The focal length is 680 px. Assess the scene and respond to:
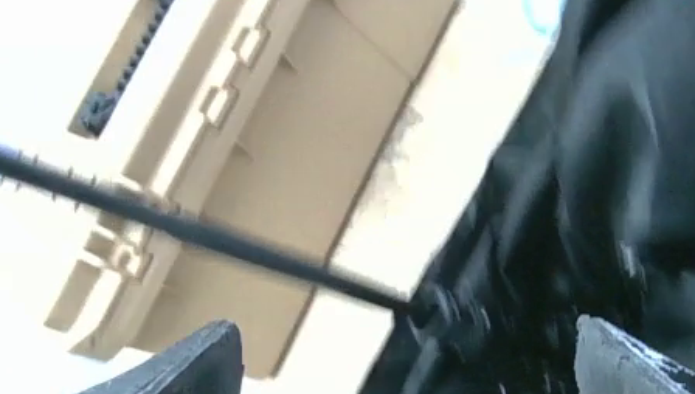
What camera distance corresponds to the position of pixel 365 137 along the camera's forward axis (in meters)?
0.60

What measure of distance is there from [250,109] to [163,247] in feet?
0.38

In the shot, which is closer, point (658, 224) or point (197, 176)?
point (658, 224)

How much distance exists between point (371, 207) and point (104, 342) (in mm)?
249

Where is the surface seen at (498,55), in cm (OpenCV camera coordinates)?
(13.1, -12.1, 57.9)

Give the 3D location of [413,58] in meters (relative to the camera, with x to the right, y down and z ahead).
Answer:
(0.061, -0.125, 0.621)

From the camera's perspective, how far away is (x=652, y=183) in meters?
0.23

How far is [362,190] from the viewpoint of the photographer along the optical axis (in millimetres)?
620

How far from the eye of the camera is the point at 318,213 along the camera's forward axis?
58.4 cm

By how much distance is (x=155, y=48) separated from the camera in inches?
19.56

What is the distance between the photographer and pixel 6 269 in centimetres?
52.1

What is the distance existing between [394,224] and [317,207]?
0.07 meters

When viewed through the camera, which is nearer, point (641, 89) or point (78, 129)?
point (641, 89)

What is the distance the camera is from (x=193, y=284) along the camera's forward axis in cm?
50.9

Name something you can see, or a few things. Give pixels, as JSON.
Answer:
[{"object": "shaft", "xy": [50, 179]}]

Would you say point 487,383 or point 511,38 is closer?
point 487,383

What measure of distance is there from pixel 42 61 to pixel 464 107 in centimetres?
51.2

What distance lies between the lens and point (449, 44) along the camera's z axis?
630mm
